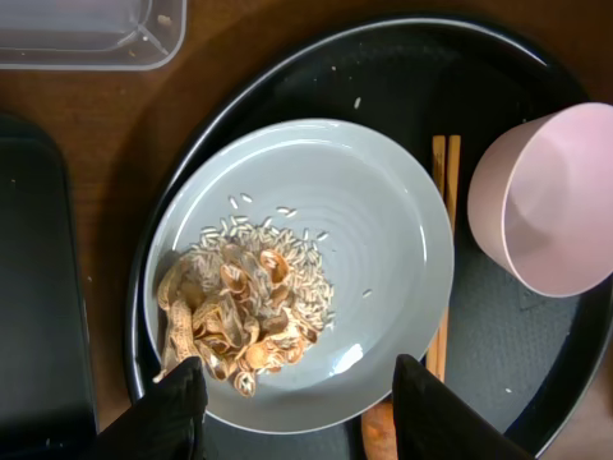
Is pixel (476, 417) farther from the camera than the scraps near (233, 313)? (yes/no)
No.

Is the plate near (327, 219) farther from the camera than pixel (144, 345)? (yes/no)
Yes.

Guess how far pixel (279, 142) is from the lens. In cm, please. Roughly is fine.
22 cm.

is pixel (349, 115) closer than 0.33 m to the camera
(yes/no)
Yes.

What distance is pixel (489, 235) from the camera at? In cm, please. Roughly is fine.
26 cm.

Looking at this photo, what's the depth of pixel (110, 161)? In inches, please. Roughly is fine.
8 in.

